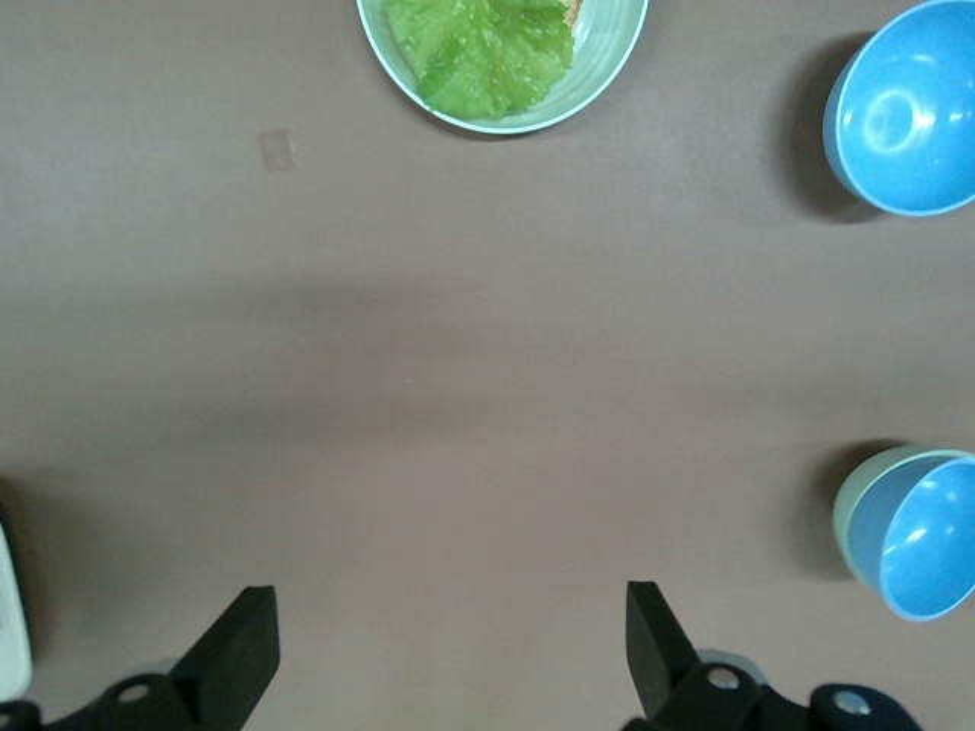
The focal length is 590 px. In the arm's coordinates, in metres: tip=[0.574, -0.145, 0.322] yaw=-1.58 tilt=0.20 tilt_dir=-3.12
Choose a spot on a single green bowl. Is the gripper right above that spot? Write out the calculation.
Single green bowl: pixel (843, 517)
Going straight down, the gripper lands at: (476, 334)
Error right in the picture ≈ 0.299 m
Error up in the picture ≈ -0.152 m
Picture right, in the arm's axes = (cos(yaw), sin(yaw)) = (cos(-1.58), sin(-1.58)) = (-0.009, -1.000)
Picture up, in the arm's axes = (-sin(yaw), cos(yaw)) = (1.000, -0.009)
Move = error right × picture right + error up × picture up = 0.299 × (-0.009, -1.000) + (-0.152) × (1.000, -0.009) = (-0.155, -0.298) m
New position = tip + move = (0.574, -0.145) + (-0.155, -0.298) = (0.419, -0.443) m
Length of the move = √((-0.155)² + (-0.298)²) = 0.336 m
Lined up (within 0.02 m)? 0.336 ≥ 0.02, so no
